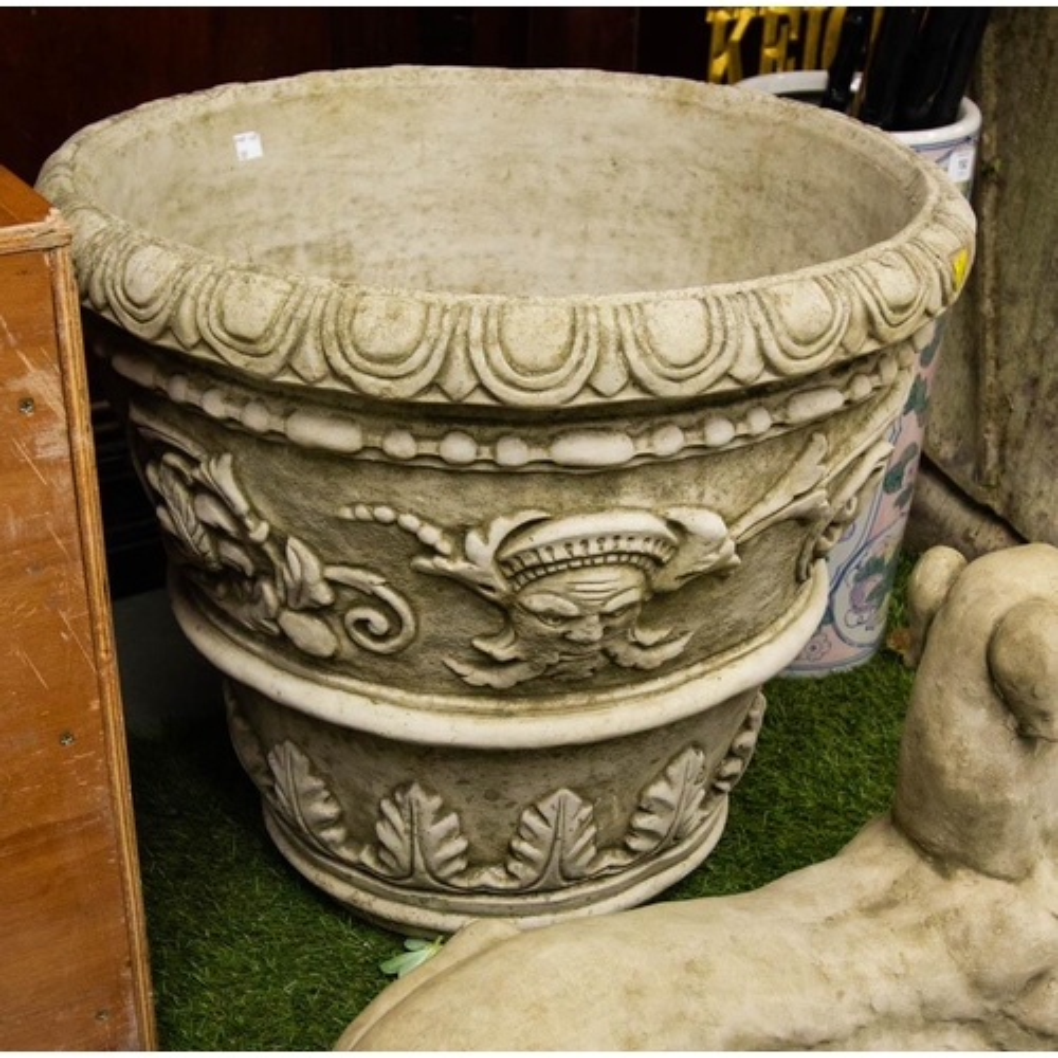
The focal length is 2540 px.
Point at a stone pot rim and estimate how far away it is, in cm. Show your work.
Pixel: (597, 320)
Opposite edges: (77, 269), (959, 288)
Apparent size = sqrt((959 - 77)**2 + (288 - 269)**2) = 882 px
True size ~ 61.9 cm
Depth = focal length * true size / apparent size = 2540 * 61.9 / 882 = 178.3 cm
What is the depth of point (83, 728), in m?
1.863
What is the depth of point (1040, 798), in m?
1.798
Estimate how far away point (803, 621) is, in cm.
210.9
